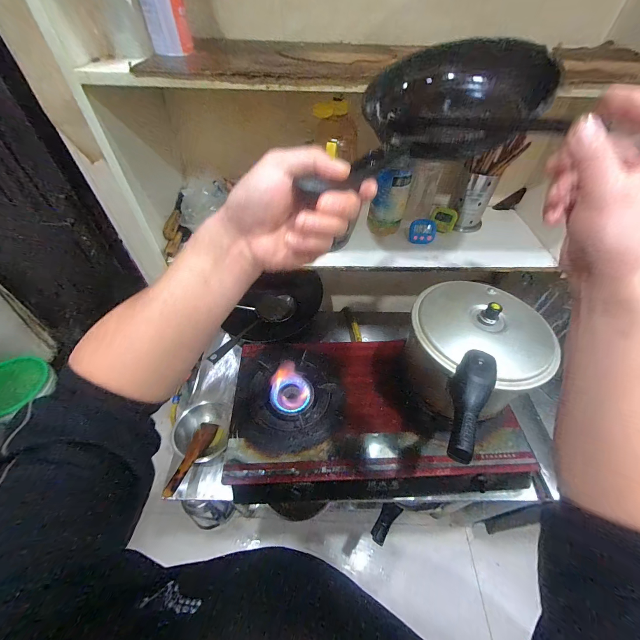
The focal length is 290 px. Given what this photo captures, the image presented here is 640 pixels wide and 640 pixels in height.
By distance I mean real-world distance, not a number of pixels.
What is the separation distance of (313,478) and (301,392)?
20.3 centimetres

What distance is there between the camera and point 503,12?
61.6 centimetres

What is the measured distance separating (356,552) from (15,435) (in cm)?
137.9

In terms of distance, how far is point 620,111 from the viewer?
0.226 m

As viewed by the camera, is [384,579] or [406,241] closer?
[406,241]

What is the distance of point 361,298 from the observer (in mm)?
1237

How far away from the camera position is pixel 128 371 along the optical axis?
0.891ft

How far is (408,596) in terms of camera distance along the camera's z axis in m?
1.194

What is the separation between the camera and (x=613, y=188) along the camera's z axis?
0.204 metres

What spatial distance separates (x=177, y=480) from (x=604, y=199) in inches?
31.02

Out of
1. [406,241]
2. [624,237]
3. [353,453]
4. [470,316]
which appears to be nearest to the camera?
[624,237]

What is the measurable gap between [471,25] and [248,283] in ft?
2.638

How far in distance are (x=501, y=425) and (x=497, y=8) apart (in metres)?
0.908

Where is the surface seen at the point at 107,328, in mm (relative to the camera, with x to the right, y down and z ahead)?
(-190, 7, 263)

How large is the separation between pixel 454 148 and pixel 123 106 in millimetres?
593

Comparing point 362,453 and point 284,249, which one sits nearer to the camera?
point 284,249

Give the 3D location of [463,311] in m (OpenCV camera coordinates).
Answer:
(0.306, -0.018, 0.630)

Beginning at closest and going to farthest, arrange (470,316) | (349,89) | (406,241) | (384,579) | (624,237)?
(624,237), (349,89), (470,316), (406,241), (384,579)

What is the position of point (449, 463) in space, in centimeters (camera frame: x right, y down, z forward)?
(28.9, 31.8, 65.4)

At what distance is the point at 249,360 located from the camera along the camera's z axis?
0.812 metres

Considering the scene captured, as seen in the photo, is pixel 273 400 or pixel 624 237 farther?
pixel 273 400

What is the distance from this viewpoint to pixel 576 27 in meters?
0.614

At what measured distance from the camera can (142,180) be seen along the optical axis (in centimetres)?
63.8
